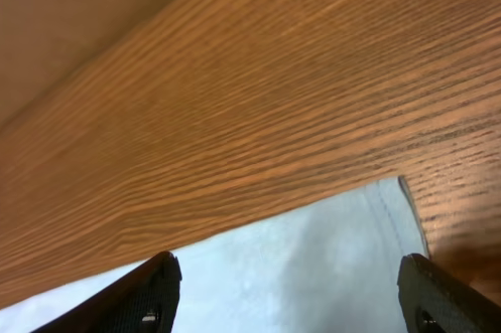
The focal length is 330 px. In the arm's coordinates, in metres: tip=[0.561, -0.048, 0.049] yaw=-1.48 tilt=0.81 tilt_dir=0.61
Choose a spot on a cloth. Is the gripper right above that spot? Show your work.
Cloth: at (294, 274)
Going straight down, the gripper lands at: (346, 259)
Error right in the picture ≈ -0.026 m
Error up in the picture ≈ -0.008 m
Picture right, in the arm's axes = (cos(yaw), sin(yaw)) = (cos(-1.48), sin(-1.48)) = (0.091, -0.996)
Picture up, in the arm's axes = (-sin(yaw), cos(yaw)) = (0.996, 0.091)
Move = error right × picture right + error up × picture up = -0.026 × (0.091, -0.996) + (-0.008) × (0.996, 0.091) = (-0.010, 0.025) m
Goal = tip + move = (0.561, -0.048) + (-0.010, 0.025) = (0.551, -0.023) m
Distance to move = √((-0.010)² + 0.025²) = 0.027 m
Lined up (within 0.02 m)? 0.027 ≥ 0.02, so no
